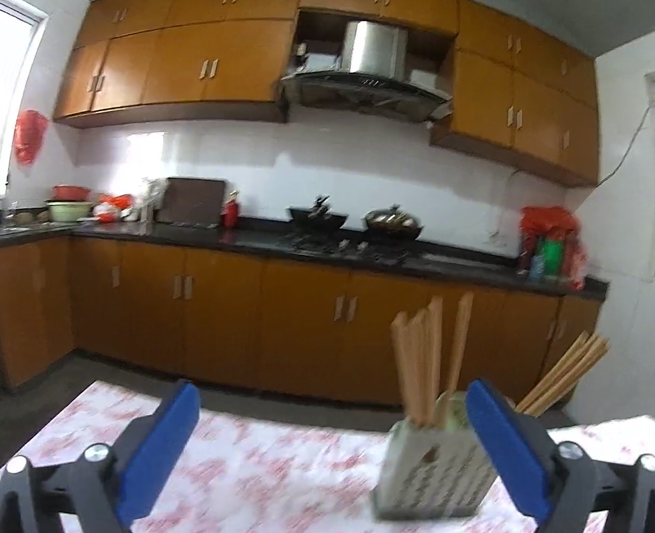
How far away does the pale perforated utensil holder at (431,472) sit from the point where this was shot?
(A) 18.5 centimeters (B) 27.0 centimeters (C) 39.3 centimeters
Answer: B
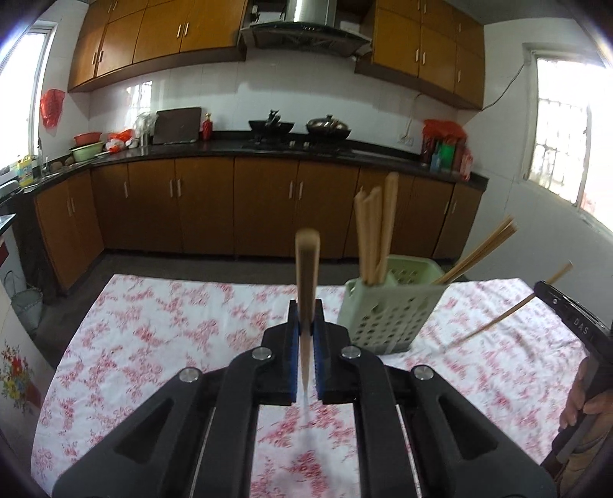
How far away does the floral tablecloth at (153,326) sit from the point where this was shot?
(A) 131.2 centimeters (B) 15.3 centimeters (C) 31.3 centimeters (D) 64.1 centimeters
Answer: C
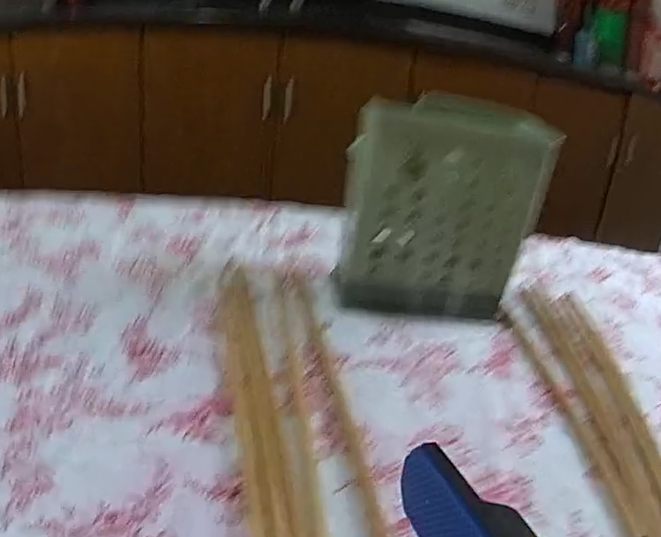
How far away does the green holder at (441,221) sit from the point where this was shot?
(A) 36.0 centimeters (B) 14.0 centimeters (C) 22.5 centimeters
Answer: A
